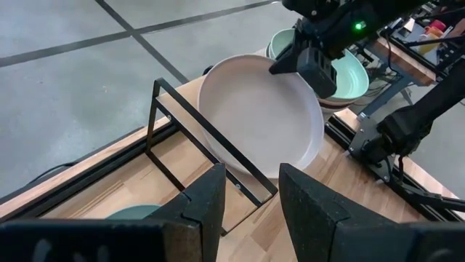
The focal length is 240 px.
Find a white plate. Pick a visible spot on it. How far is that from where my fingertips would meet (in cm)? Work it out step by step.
Where the fingertips would meet: at (255, 174), depth ~ 11.0 cm
White plate: at (259, 105), depth ~ 36.9 cm
Ahead = object depth - fingertip depth = 36.9 - 11.0 = 25.9 cm
Right of the fingertips ~ 2.9 cm
Down from the fingertips ~ -6.1 cm
Distance = sqrt(ahead**2 + right**2 + down**2) = sqrt(25.9**2 + 2.9**2 + (-6.1)**2) = 26.8 cm
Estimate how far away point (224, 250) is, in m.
0.38
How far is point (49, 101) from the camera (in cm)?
133.2
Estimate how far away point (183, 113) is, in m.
0.32
